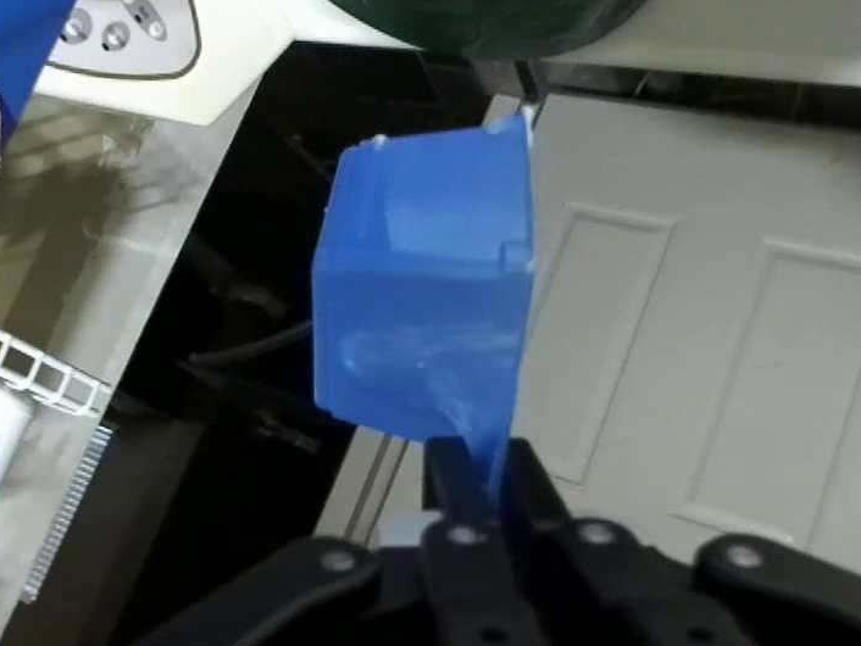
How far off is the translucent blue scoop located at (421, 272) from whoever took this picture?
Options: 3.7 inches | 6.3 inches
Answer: 6.3 inches
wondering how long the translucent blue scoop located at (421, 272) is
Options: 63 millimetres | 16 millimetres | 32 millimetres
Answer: 63 millimetres
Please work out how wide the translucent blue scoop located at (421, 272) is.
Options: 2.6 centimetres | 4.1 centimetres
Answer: 4.1 centimetres
